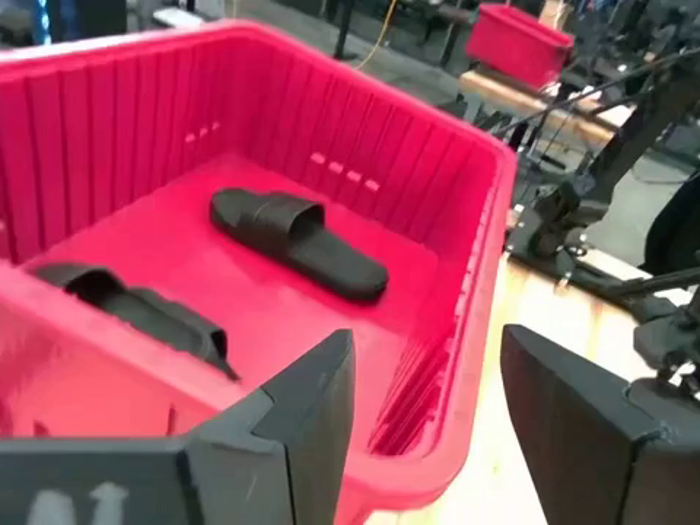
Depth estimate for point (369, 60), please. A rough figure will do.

about 511 centimetres

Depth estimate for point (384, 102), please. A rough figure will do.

about 67 centimetres

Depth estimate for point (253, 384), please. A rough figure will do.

about 48 centimetres

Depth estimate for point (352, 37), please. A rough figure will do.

about 545 centimetres

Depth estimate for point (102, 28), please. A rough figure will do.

about 315 centimetres

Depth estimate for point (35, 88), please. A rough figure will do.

about 42 centimetres

